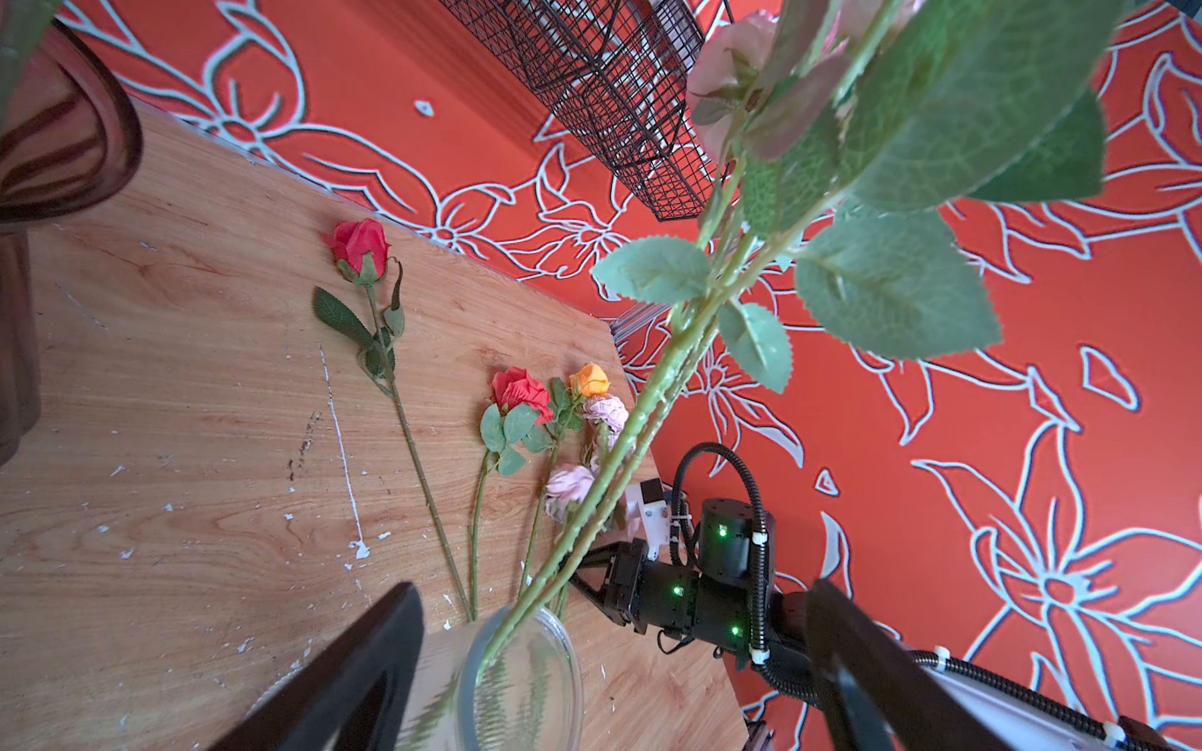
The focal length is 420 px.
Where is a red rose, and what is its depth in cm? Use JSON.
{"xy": [515, 389], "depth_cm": 52.0}
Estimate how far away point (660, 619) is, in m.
0.415
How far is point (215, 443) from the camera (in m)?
0.292
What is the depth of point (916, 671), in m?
0.066
